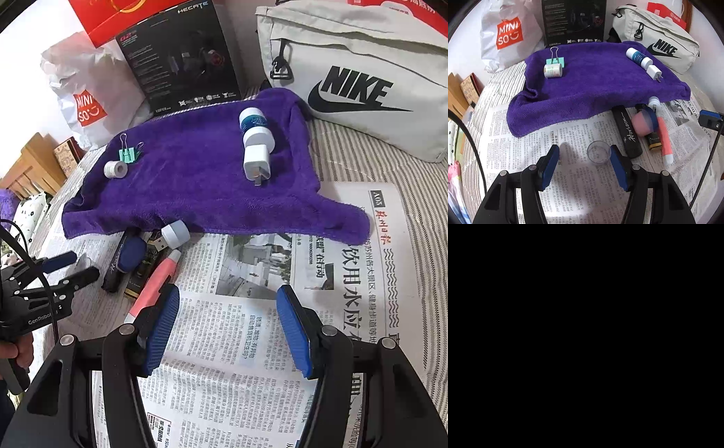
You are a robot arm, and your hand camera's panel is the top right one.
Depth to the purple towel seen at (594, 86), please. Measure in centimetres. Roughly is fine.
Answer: 18 centimetres or so.
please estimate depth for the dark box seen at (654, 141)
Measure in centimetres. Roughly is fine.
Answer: Around 12 centimetres.
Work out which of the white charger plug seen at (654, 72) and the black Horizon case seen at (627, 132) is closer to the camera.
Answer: The black Horizon case.
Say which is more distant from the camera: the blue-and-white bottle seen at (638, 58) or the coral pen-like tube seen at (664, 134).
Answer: The blue-and-white bottle is the more distant one.
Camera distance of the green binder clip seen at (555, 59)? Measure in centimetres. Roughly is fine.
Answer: It's 20 centimetres away.
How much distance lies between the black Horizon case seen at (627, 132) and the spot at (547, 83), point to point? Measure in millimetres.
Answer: The distance is about 166 millimetres.
